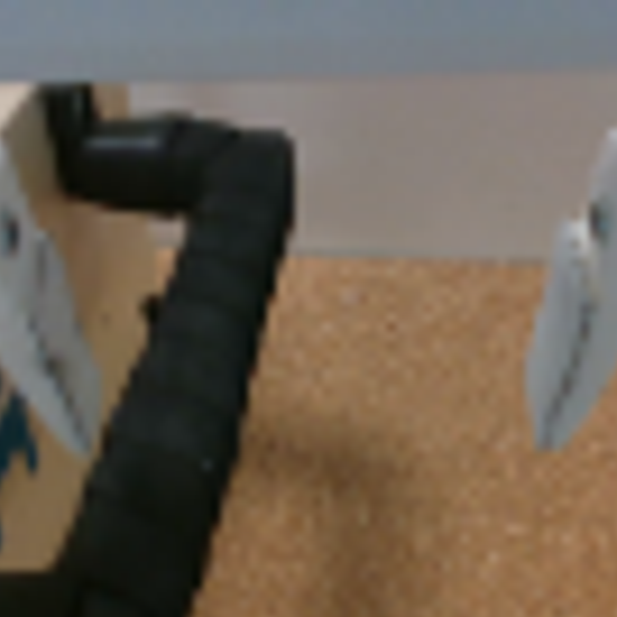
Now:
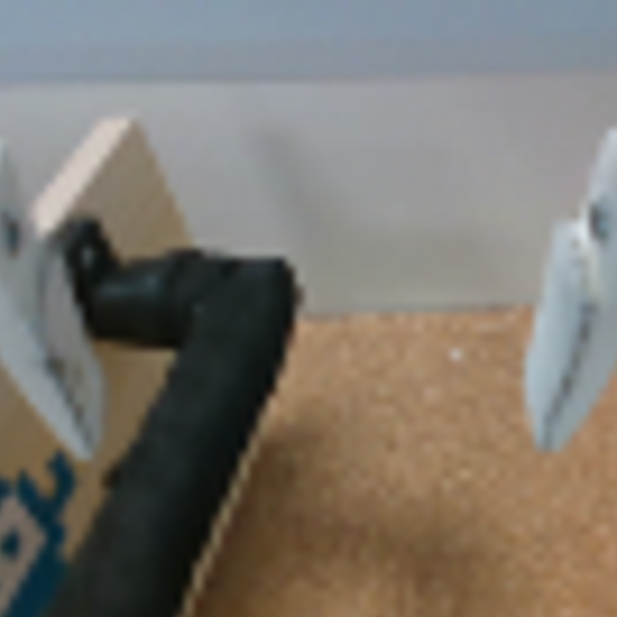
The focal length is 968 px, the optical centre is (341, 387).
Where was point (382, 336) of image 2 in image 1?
hidden
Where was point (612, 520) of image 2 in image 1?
[508, 439]
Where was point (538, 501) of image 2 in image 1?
[441, 423]
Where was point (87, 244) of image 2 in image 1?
[78, 91]
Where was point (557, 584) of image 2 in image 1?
[465, 493]
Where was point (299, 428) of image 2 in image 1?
hidden
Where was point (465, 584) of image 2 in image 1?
[379, 492]
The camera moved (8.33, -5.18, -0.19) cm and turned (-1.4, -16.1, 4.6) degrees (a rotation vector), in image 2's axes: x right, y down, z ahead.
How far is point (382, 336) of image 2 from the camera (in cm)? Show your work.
Match in image 1: hidden, so can't triangulate
Depth by eye ≈ 52.2 cm
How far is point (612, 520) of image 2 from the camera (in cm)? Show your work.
Match in image 1: (508, 439)
Lens distortion: small
Corrected for the turn = (508, 439) rotated by (1.4, 16.1, -4.6) degrees = (813, 392)
Parallax in x = 813 - 612 = 201 px
Pixels from centre = 813 - 341 = 472 px
Depth = (focal length · move right - pixels from centre · move ahead) / parallax = (968 · 8.33 - 472 · (-0.19)) / 201 = (8063.44 - (-89.68)) / 201 = 8153.12 / 201 = 40.6 cm
